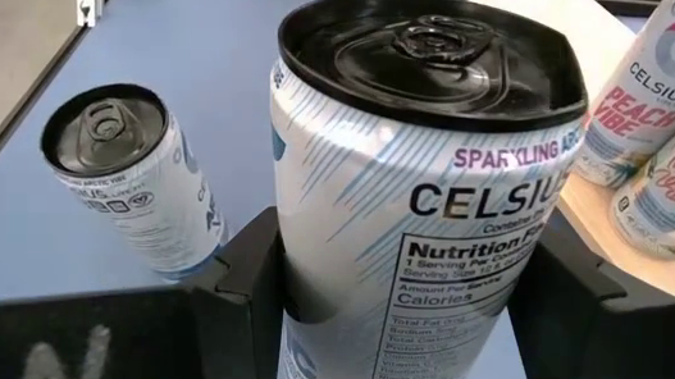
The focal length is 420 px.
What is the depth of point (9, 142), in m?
0.360
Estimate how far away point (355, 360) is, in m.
0.088
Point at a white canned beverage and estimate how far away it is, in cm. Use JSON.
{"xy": [427, 87], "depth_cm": 6.8}
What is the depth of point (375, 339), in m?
0.082
